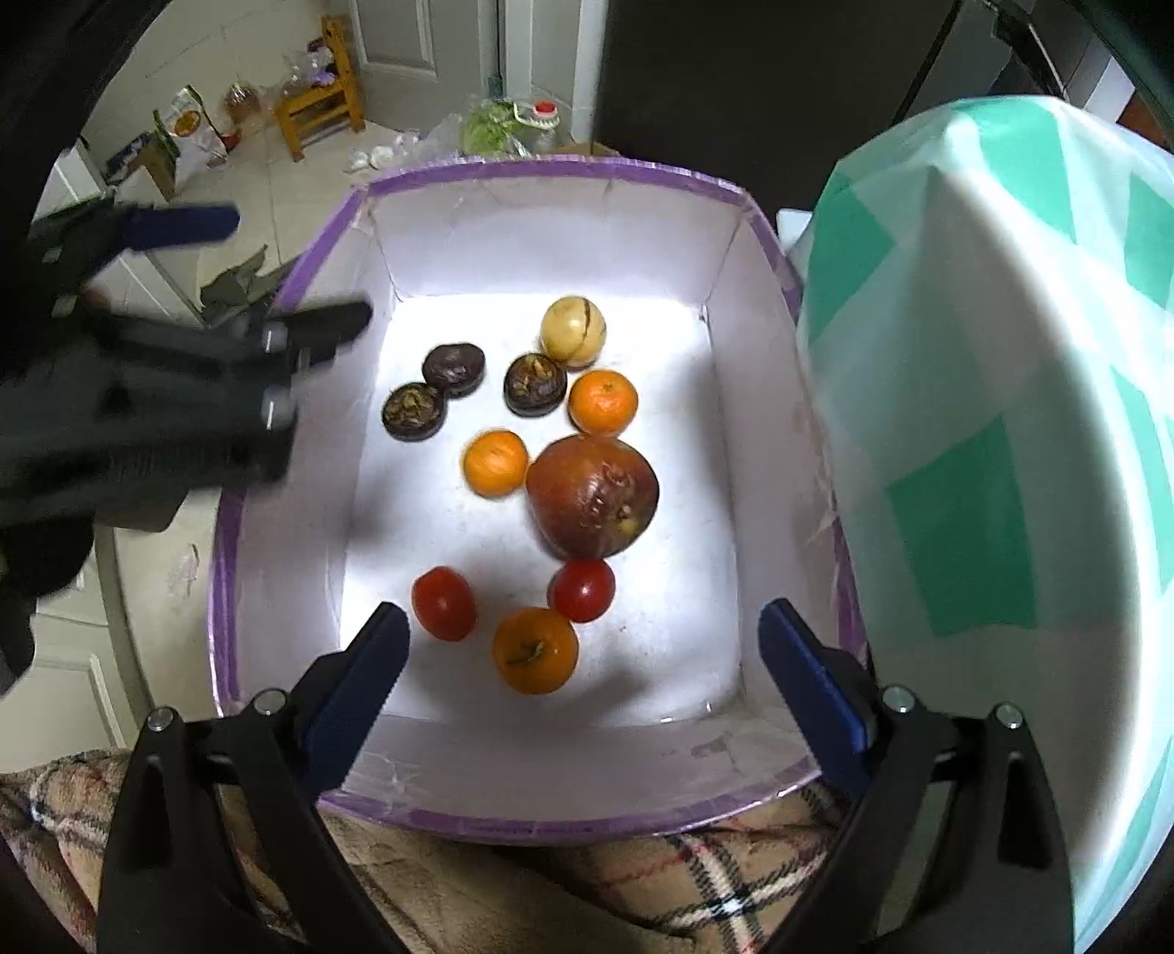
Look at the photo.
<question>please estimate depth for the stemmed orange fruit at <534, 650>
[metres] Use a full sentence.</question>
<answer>Looking through the camera, the stemmed orange fruit at <534, 650> is about 0.214 m away.</answer>
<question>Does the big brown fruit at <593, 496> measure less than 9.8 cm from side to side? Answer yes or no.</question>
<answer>yes</answer>
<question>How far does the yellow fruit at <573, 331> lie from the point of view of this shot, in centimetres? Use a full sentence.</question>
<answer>The range from the camera to the yellow fruit at <573, 331> is 25.5 cm.</answer>
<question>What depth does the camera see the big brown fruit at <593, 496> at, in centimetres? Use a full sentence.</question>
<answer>The camera sees the big brown fruit at <593, 496> at a depth of 20.6 cm.</answer>
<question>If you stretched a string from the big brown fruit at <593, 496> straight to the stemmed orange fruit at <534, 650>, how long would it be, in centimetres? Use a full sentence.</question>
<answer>The distance of the big brown fruit at <593, 496> from the stemmed orange fruit at <534, 650> is about 8.3 cm.</answer>
